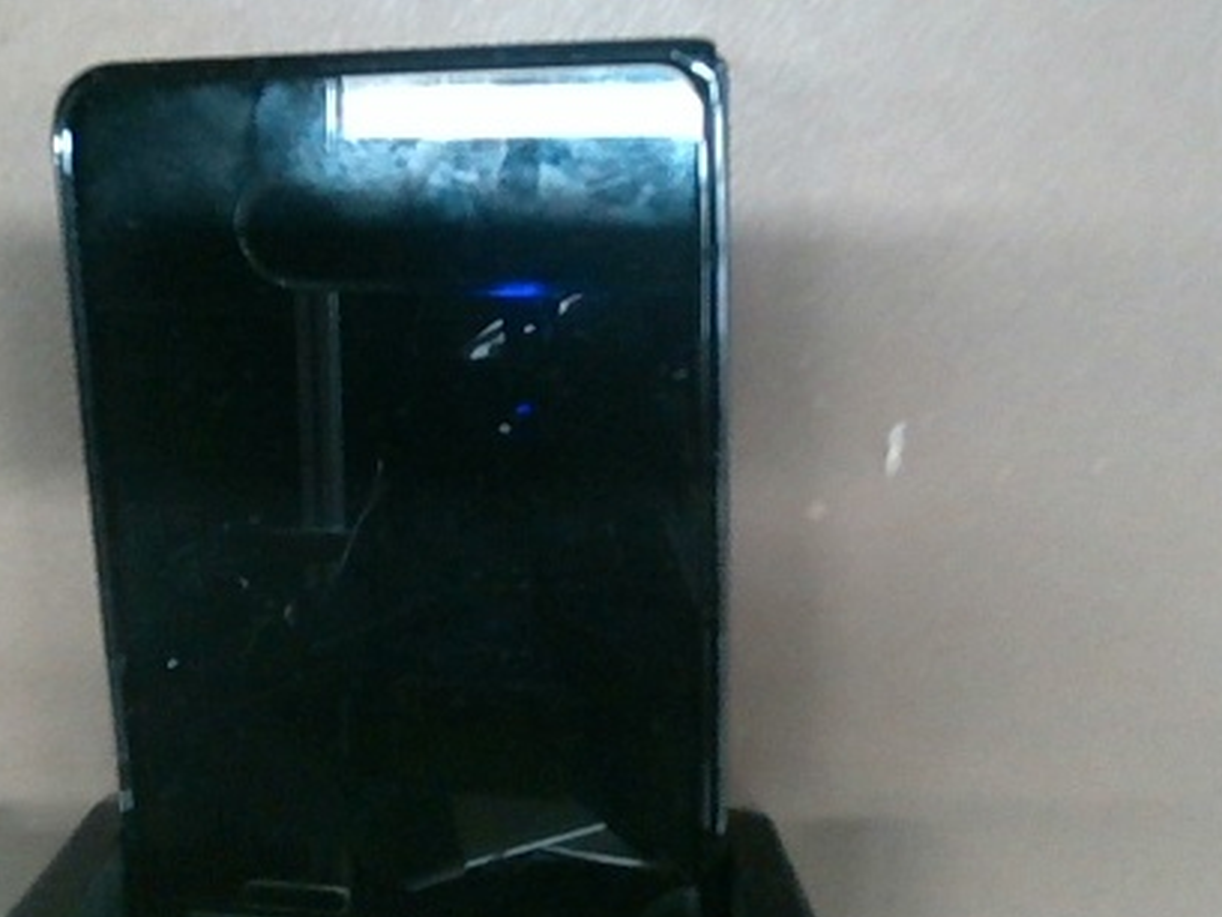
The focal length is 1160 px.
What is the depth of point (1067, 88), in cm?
12.9
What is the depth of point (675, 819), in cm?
13.5
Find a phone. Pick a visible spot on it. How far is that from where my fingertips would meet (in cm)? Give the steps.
Where the fingertips would meet: pixel (443, 855), depth ≈ 16.4 cm
Phone: pixel (402, 295), depth ≈ 12.6 cm
Forward = object depth - fingertip depth = 12.6 - 16.4 = -3.8 cm
Right of the fingertips ≈ -0.2 cm
Down from the fingertips ≈ -7.5 cm
Straight-line distance = sqrt(forward^2 + right^2 + down^2) = sqrt((-3.8)^2 + (-0.2)^2 + (-7.5)^2) = 8.4 cm
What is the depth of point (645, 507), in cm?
12.8
